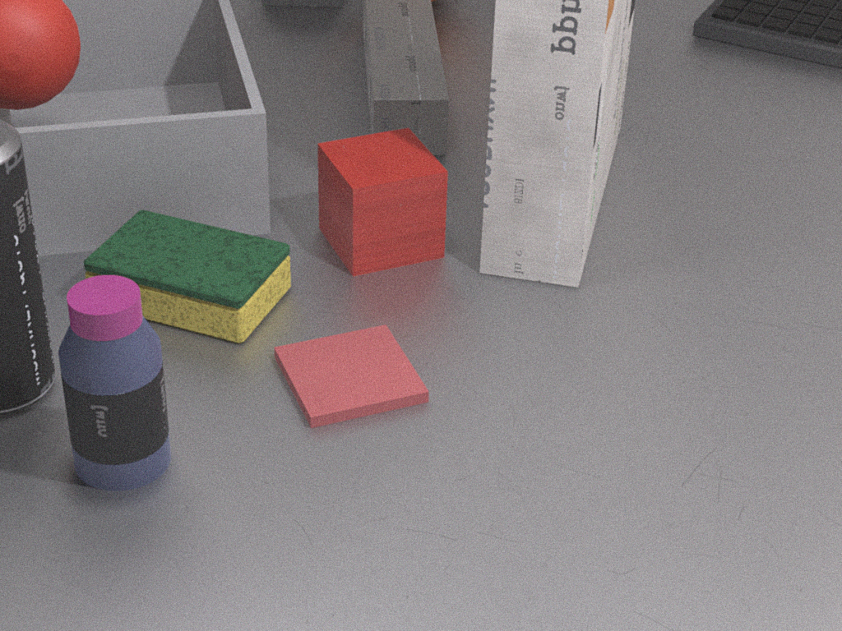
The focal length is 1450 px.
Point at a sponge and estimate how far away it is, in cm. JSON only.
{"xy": [196, 273], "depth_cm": 73.1}
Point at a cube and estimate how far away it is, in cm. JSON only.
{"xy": [381, 200], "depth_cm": 76.4}
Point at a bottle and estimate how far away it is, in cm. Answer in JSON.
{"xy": [113, 386], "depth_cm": 60.4}
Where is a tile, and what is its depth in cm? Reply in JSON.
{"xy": [350, 375], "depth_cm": 69.9}
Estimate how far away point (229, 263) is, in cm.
74.0
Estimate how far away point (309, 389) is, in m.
0.690
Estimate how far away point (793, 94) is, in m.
0.984
